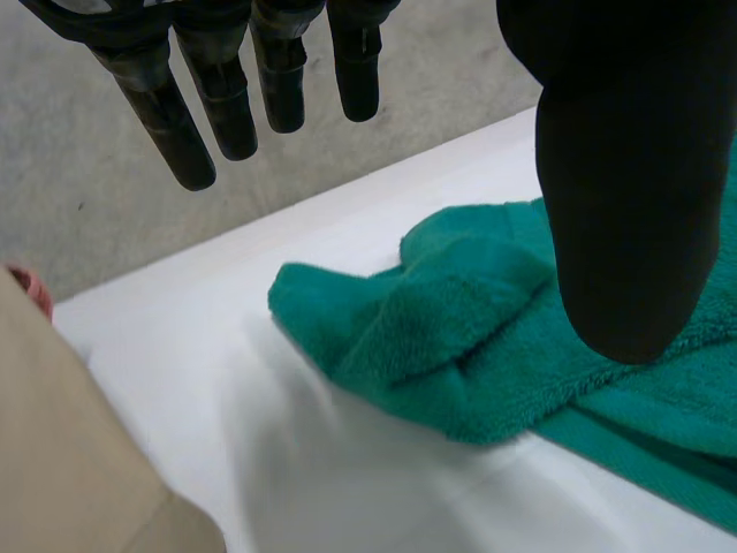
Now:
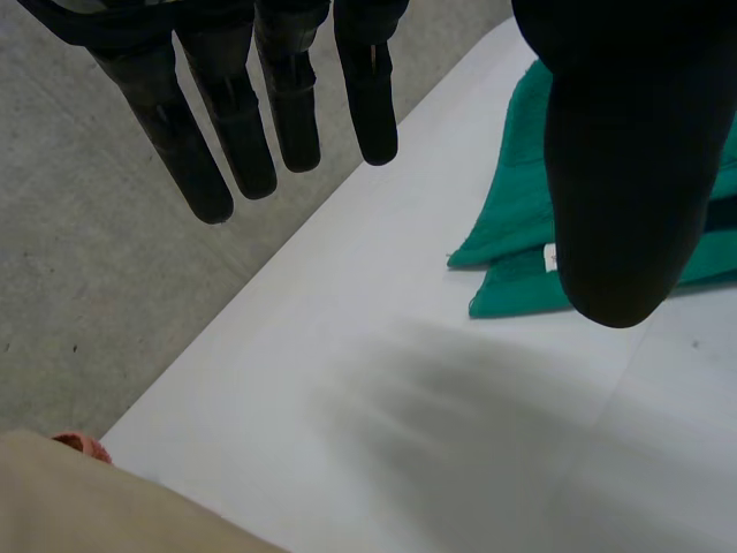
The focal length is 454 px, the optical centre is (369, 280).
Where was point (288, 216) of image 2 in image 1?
[328, 172]
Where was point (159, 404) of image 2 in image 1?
[132, 290]
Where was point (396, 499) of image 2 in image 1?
[280, 459]
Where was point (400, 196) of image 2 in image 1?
[435, 195]
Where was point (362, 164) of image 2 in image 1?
[418, 154]
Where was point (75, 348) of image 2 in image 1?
[81, 206]
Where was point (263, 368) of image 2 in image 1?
[233, 295]
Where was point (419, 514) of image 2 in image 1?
[292, 481]
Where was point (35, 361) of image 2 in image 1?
[40, 201]
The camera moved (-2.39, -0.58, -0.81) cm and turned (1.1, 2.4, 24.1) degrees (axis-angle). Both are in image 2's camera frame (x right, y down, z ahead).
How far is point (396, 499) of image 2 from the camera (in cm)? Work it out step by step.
In image 1: (280, 459)
Lens distortion: small
With the camera's turn undone = (280, 459) rotated by (-1.1, -2.4, -24.1) degrees = (344, 495)
Disparity in x = 344 - 396 = -52 px
Pixels from centre = 344 - 369 = -25 px
Depth = (focal length · move right - pixels from centre · move ahead) / disparity = (454 · (-2.39) - (-25) · (-0.81)) / (-52) = (-1085.06 - 20.25) / (-52) = -1105.31 / (-52) = 21.3 cm
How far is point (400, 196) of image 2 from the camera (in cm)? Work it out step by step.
In image 1: (435, 195)
Lens distortion: small
With the camera's turn undone = (435, 195) rotated by (-1.1, -2.4, -24.1) degrees = (378, 189)
Disparity in x = 378 - 400 = -22 px
Pixels from centre = 378 - 369 = 9 px
Depth = (focal length · move right - pixels from centre · move ahead) / disparity = (454 · (-2.39) - 9 · (-0.81)) / (-22) = (-1085.06 - (-7.29)) / (-22) = -1077.77 / (-22) = 49.0 cm
